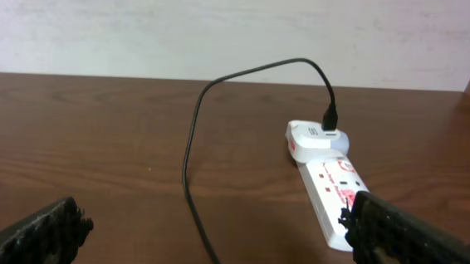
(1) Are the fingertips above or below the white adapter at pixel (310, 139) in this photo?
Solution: In the photo, the fingertips are below the white adapter at pixel (310, 139).
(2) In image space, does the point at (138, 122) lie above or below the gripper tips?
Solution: The point at (138, 122) appears above the gripper tips in the picture.
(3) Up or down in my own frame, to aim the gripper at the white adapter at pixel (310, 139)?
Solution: Move down.
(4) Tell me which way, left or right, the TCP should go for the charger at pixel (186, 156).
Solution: My answer: left.
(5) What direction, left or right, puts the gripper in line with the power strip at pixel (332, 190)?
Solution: Looks like right.
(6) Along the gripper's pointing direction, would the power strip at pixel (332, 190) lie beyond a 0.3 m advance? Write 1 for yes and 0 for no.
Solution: 0
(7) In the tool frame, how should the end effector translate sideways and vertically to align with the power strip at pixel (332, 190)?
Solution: Move the gripper 0.137 m right and 0.124 m down.
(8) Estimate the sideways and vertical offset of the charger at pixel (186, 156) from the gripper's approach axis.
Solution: The in-plane displacement from the gripper axis to the charger at pixel (186, 156) amounts to 0.032 m left and 0.121 m down.
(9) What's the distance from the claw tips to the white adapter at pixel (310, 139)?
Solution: It's 0.267 m.
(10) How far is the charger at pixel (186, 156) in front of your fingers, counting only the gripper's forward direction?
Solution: 0.236 m.
